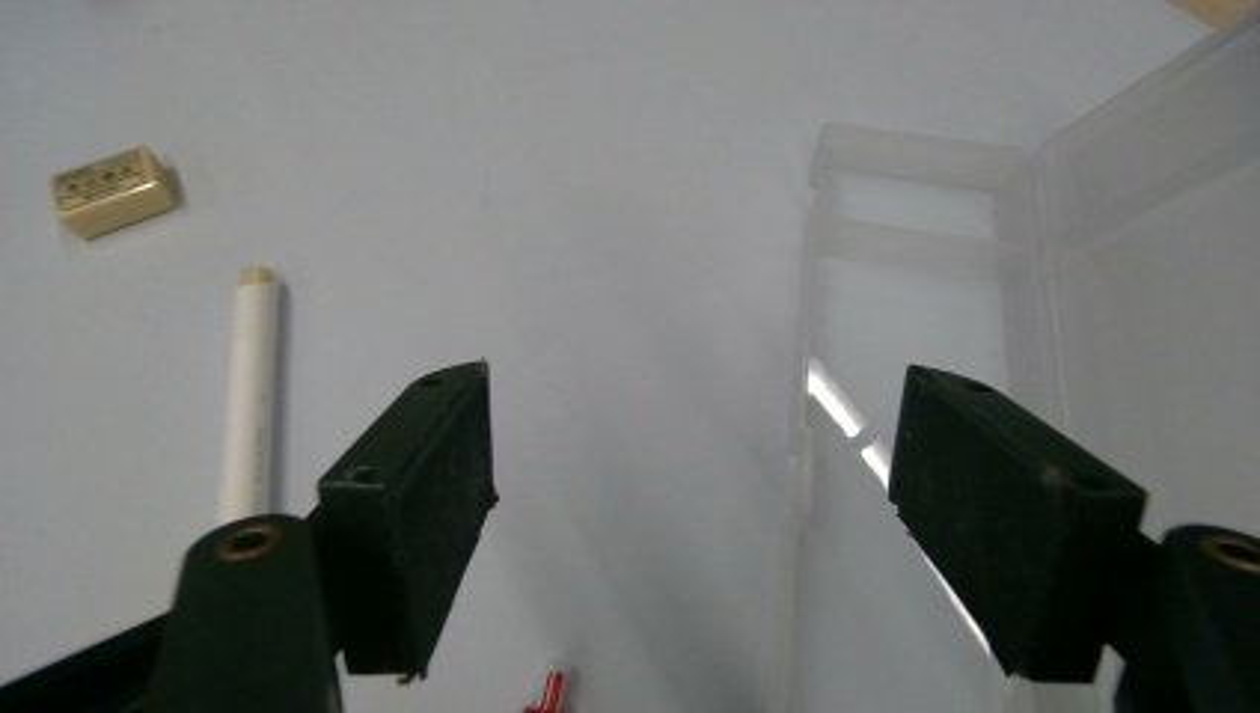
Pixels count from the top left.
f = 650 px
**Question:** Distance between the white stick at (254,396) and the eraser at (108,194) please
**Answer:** approx 10 cm

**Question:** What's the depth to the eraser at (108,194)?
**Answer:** Estimated at 22 cm.

